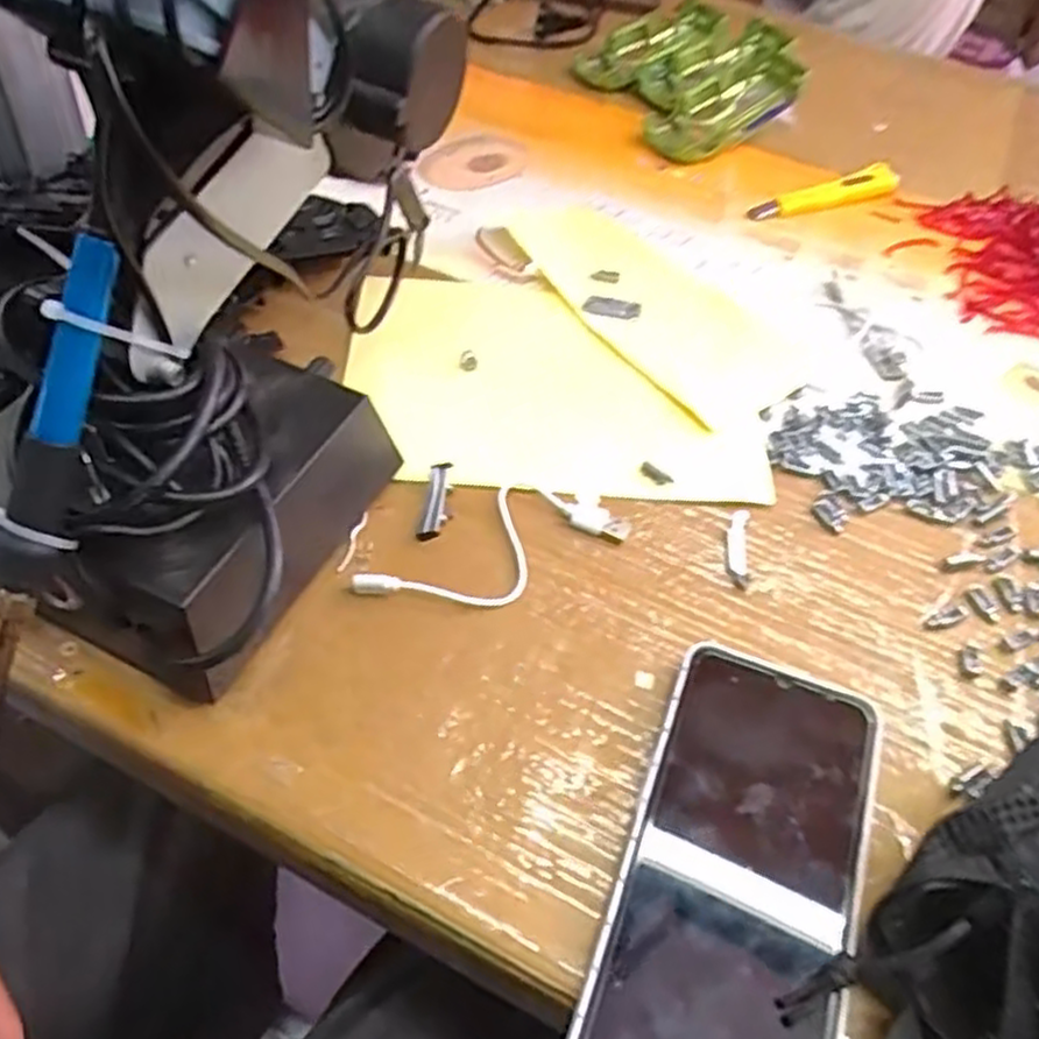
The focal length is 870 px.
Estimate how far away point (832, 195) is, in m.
0.610
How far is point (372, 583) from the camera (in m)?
0.379
